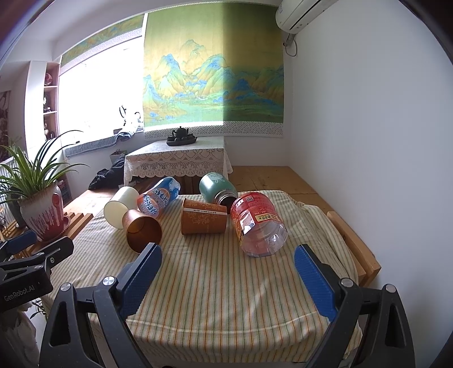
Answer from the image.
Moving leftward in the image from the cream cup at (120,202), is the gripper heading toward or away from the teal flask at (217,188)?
Away from
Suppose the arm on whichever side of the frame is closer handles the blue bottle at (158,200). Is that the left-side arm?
Yes
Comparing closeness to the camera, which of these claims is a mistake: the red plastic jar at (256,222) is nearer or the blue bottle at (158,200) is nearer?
The blue bottle is nearer
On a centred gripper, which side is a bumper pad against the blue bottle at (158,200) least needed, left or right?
Right
